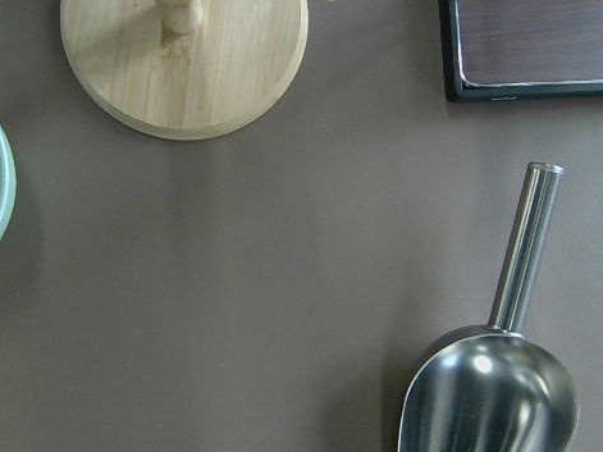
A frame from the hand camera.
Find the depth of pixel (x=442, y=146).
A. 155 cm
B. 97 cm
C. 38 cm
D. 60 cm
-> C. 38 cm
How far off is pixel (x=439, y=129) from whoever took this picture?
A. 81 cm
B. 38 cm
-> B. 38 cm
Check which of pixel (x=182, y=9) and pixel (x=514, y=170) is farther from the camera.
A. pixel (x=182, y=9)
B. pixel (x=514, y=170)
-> B. pixel (x=514, y=170)
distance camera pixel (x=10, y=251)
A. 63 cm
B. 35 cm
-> B. 35 cm
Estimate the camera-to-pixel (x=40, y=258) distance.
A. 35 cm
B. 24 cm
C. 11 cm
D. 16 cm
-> A. 35 cm
